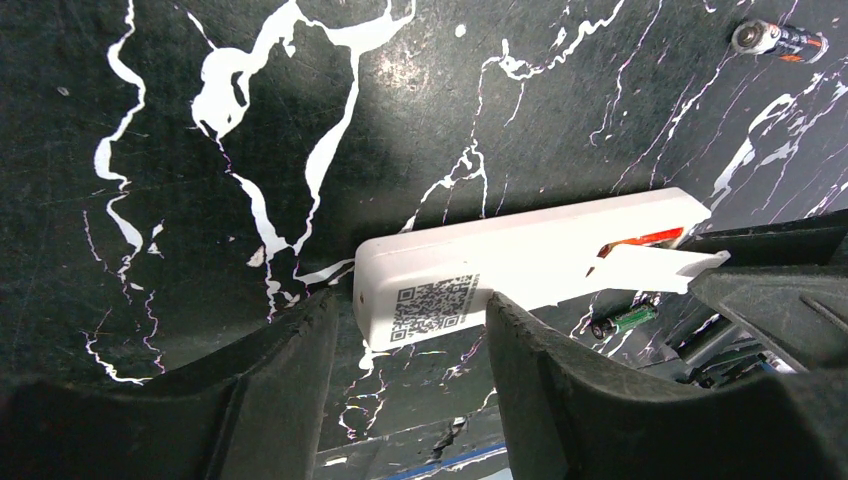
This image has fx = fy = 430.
Ignoring sideways offset, the green battery at pixel <631, 319> is ahead of the fingertips along the tool axis by 4.7 cm.
The left-right offset of the QR code at pixel <434, 304> with respect to the end effector is 0.8 cm right.
To grasp the green battery at pixel <631, 319>, the jaws have to slide right.
